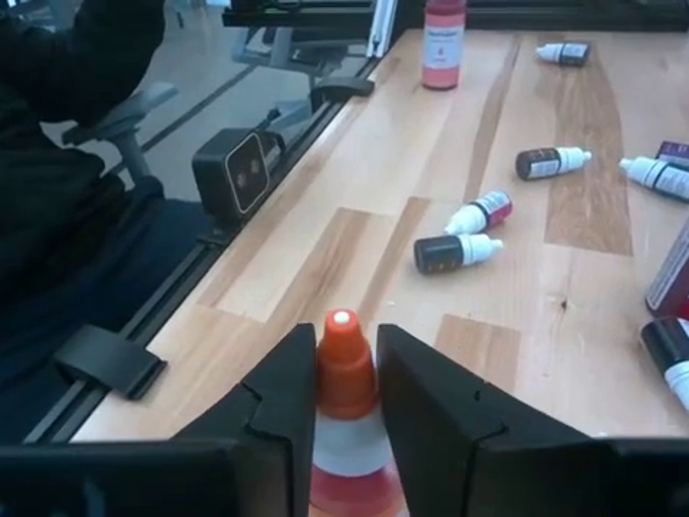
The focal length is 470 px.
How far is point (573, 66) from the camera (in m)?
0.46
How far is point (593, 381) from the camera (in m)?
0.20
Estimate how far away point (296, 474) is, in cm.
7.0
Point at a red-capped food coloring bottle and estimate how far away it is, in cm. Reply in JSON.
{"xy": [445, 30], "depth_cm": 41.6}
